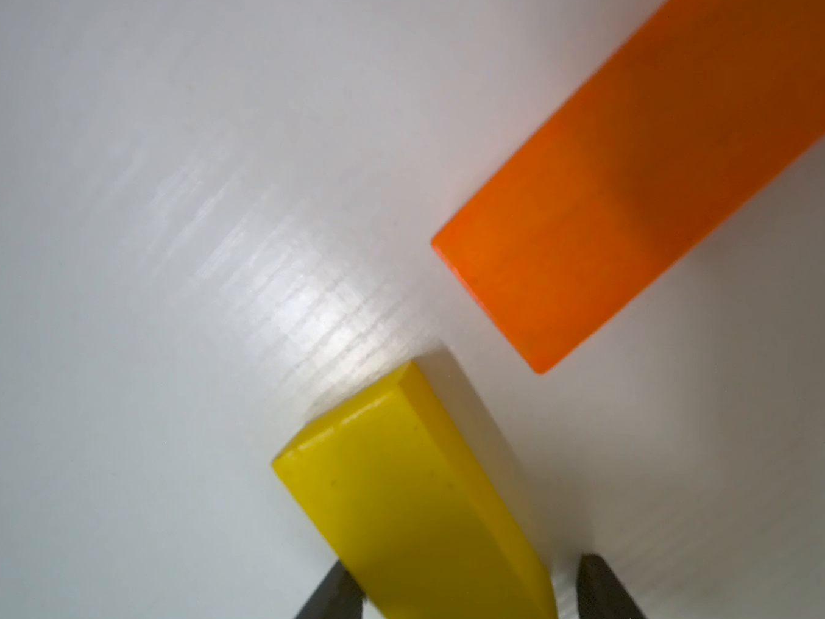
Figure out whether the long orange block located at (685, 163) lies left or right of the hand.
Answer:
right
Across and up/down, how far is the short yellow block located at (412, 518) from where the TCP is pointing?
Answer:
left: 0.9 centimetres, up: 3.0 centimetres
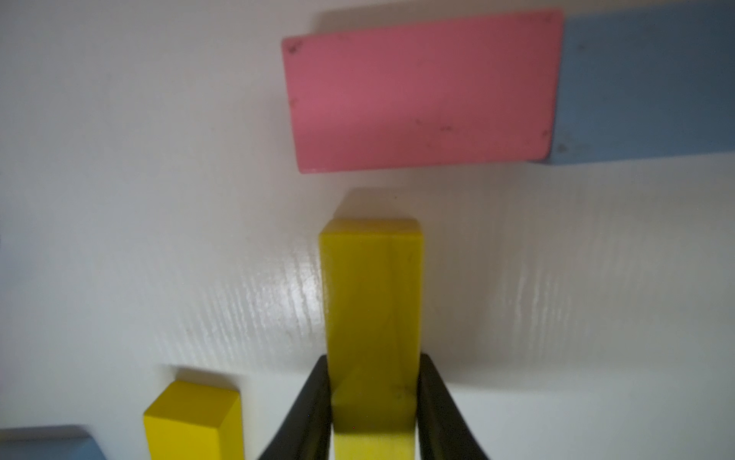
Figure out whether the pink block located at (422, 91) lies left or right of the hand.
Answer:
right
Across and up/down, how far is the yellow block located at (372, 287) from where the TCP is pointing?
Answer:
right: 0.1 centimetres, up: 4.2 centimetres
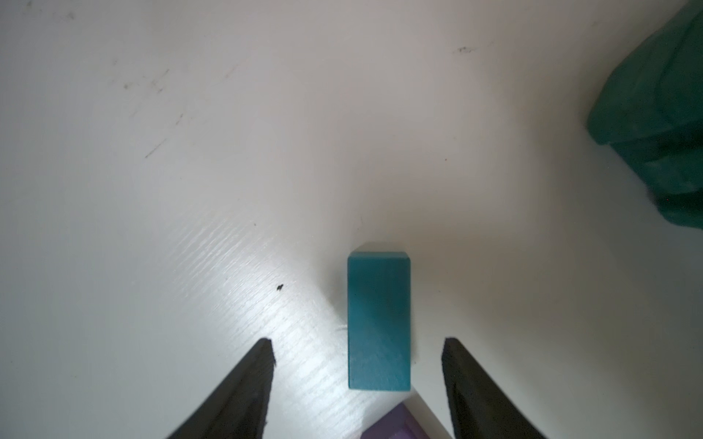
Figure out whether the loose teal block located at (379, 322) lies left or right of the hand.
Answer:
right
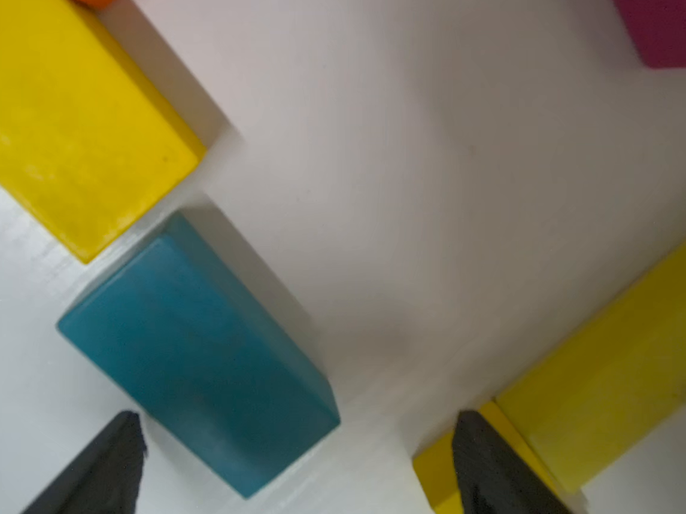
Figure out whether the teal block located at (199, 342) lies left or right of the hand.
Answer:
left
